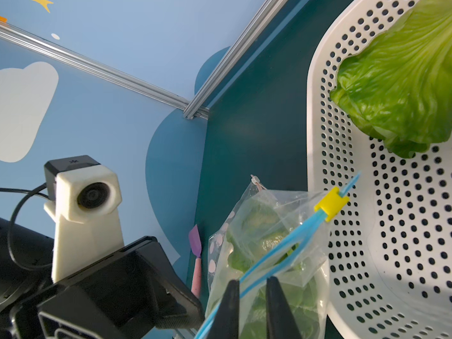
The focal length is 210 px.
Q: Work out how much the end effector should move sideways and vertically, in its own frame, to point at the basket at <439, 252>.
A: right 18.9 centimetres, then down 7.5 centimetres
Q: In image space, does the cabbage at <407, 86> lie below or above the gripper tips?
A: above
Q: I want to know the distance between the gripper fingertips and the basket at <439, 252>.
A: 22.5 centimetres
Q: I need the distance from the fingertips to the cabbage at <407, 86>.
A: 19.8 centimetres
